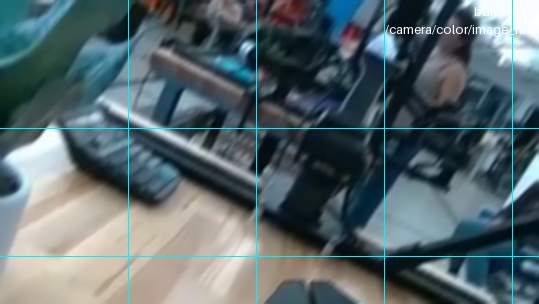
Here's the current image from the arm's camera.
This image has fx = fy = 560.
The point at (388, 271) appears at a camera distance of 75.2 cm.
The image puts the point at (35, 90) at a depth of 31.3 cm.
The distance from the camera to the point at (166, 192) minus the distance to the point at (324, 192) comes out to -10.6 cm.
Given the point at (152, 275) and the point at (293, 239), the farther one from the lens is the point at (293, 239).
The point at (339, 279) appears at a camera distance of 67.2 cm.
